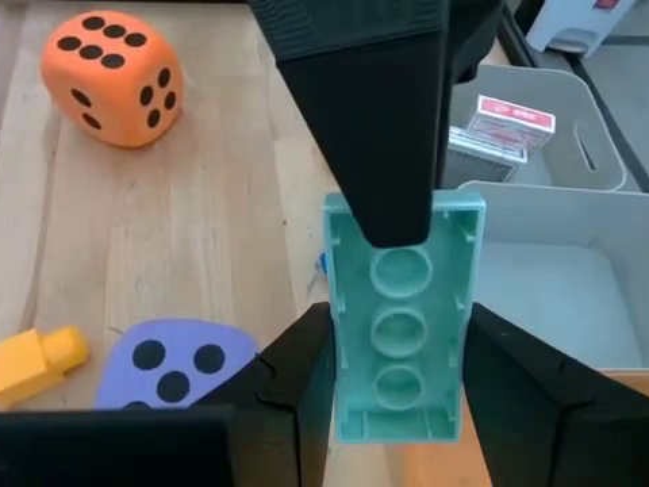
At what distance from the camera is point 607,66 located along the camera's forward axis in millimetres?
1923

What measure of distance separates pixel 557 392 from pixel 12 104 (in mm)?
497

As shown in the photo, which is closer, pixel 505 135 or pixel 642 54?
pixel 505 135

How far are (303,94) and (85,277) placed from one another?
32.5 centimetres

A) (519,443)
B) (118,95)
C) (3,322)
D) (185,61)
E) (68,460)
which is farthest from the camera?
(185,61)

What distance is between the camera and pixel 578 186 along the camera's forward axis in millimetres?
392

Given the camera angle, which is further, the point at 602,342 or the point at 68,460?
the point at 602,342

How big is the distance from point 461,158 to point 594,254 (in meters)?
0.164

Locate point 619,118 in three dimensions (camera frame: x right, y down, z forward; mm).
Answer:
(1259, -533, 1763)

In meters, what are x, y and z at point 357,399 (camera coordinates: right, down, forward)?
(0.008, 0.038, 0.105)

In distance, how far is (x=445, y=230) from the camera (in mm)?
88

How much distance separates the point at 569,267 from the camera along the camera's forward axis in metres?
0.387

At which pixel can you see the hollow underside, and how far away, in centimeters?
(399,325), 9.6 centimeters

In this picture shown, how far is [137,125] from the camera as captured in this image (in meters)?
0.374

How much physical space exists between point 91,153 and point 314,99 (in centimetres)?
38.5

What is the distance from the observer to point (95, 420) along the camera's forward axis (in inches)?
1.39

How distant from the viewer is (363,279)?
0.092m

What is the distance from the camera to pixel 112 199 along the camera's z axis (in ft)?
1.235
